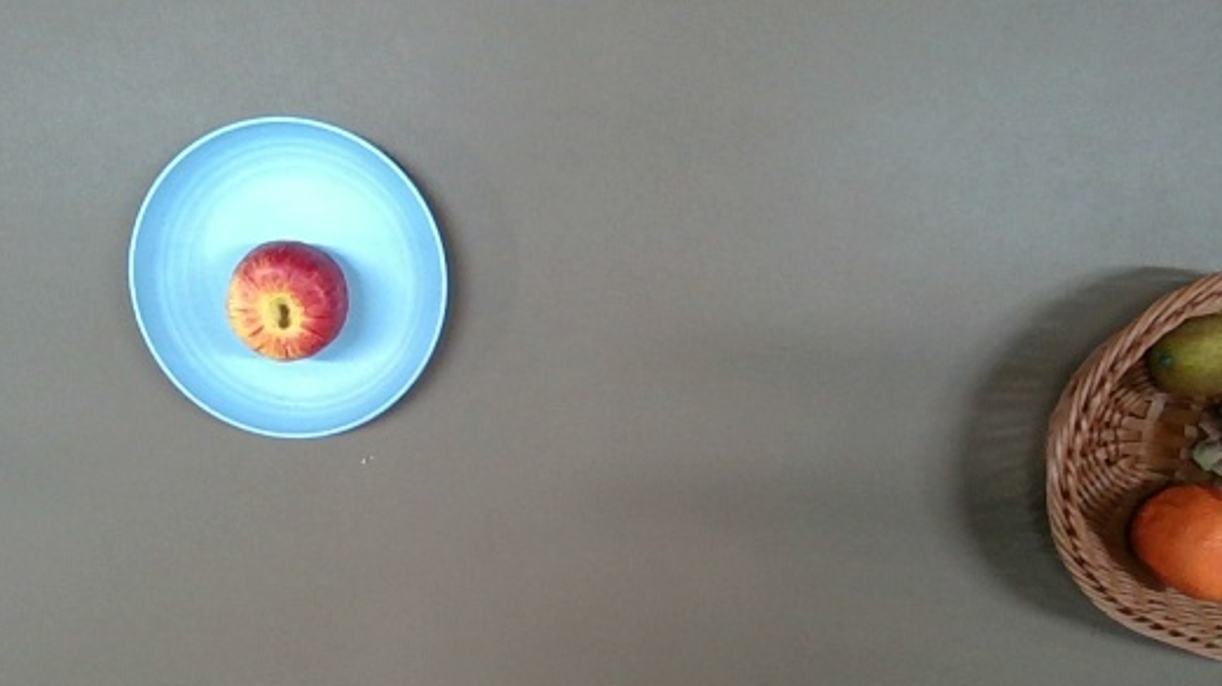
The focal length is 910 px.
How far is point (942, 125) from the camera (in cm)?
56.7
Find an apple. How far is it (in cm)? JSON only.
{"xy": [286, 291], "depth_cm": 52.5}
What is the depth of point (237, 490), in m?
0.619
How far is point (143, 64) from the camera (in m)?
0.558
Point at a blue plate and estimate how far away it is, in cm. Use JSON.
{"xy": [261, 181], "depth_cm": 56.8}
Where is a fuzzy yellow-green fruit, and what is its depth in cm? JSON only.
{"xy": [1218, 352], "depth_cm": 53.0}
